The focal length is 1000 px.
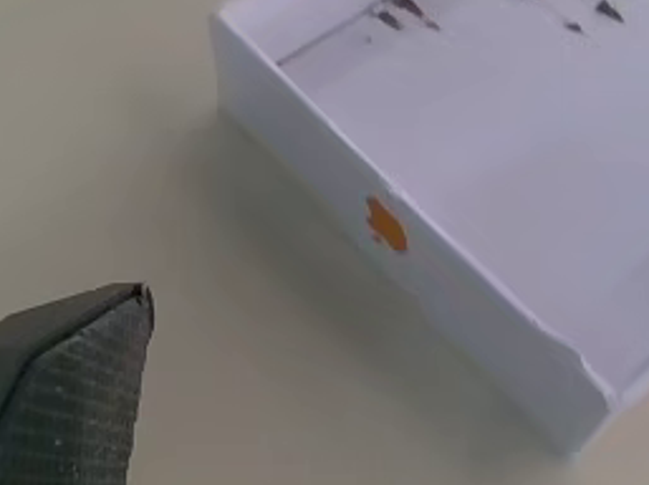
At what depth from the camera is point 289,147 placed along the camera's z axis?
0.662 feet

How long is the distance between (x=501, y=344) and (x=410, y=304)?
0.075 feet

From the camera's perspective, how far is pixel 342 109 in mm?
213

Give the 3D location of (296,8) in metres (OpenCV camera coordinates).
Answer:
(-0.006, -0.049, 0.211)

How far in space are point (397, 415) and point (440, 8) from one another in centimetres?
10.2

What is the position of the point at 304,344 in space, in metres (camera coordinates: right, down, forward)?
(-0.003, 0.019, 0.187)

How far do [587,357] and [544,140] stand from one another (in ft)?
0.170

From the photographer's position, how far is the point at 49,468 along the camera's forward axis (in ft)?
0.252

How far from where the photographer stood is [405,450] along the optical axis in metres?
0.177

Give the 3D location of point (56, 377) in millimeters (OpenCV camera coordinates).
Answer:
(-21, 11, 80)

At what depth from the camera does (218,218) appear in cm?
20.0

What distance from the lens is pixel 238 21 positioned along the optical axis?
0.199 m

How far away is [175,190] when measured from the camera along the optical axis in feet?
0.665

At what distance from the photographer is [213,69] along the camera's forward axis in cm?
22.0

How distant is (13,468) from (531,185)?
153 mm

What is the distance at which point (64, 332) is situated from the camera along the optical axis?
0.084 meters
